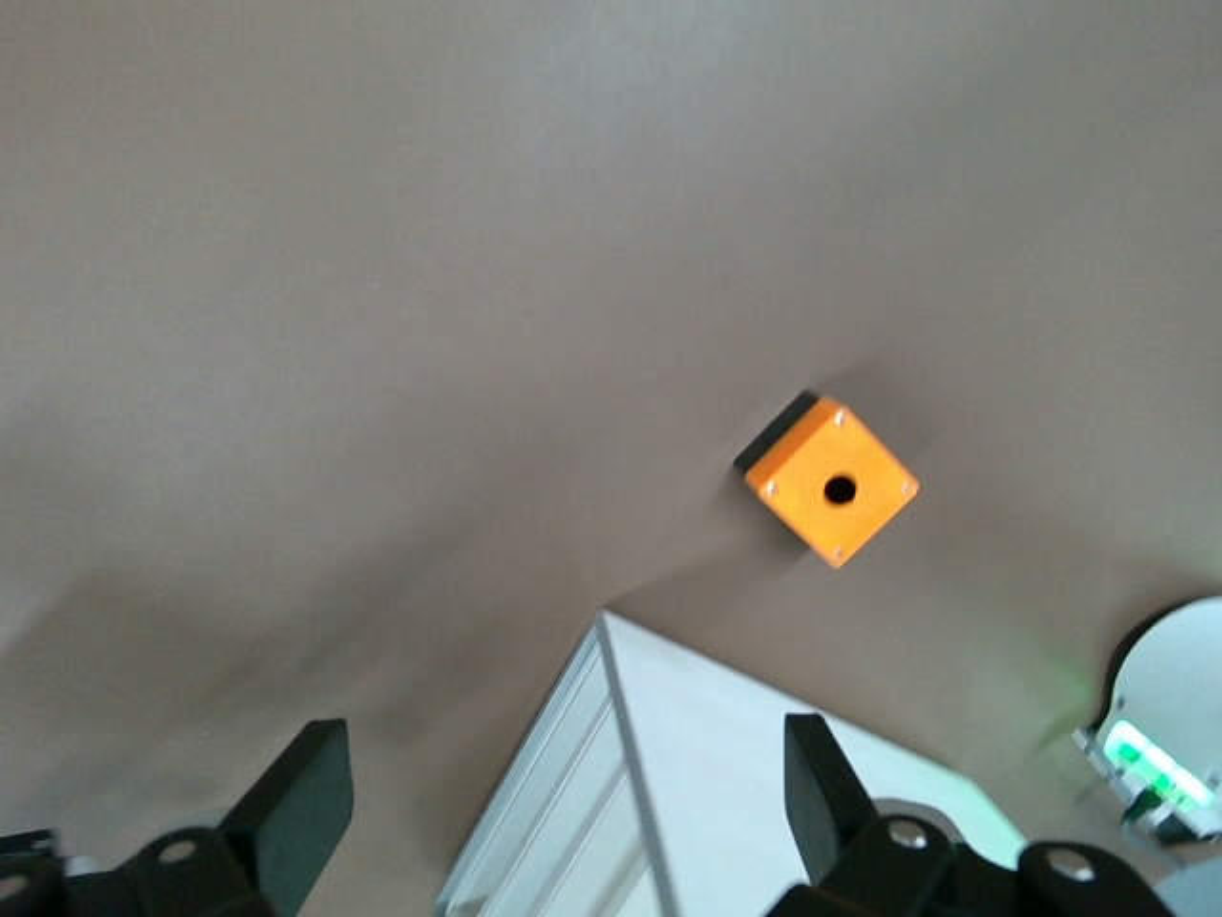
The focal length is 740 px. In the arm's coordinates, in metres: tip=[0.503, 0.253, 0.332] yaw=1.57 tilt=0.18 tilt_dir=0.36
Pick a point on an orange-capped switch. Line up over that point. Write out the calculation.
Orange-capped switch: at (816, 467)
Going straight down, the gripper lands at: (559, 409)
Error right in the picture ≈ 0.154 m
Error up in the picture ≈ -0.027 m
Picture right, in the arm's axes = (cos(yaw), sin(yaw)) = (cos(1.57), sin(1.57)) = (0.001, 1.000)
Picture up, in the arm's axes = (-sin(yaw), cos(yaw)) = (-1.000, 0.001)
Move = error right × picture right + error up × picture up = 0.154 × (0.001, 1.000) + (-0.027) × (-1.000, 0.001) = (0.027, 0.154) m
Goal = tip + move = (0.503, 0.253) + (0.027, 0.154) = (0.530, 0.407) m
Length of the move = √(0.027² + 0.154²) = 0.156 m
Lined up to begin with (within 0.02 m)? 0.156 ≥ 0.02, so no
